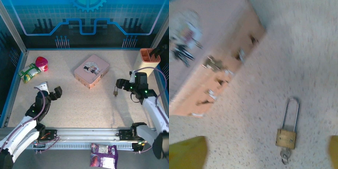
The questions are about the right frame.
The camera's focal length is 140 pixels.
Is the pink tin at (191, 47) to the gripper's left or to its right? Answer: left
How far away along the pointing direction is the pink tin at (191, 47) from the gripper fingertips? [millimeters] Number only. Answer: 184
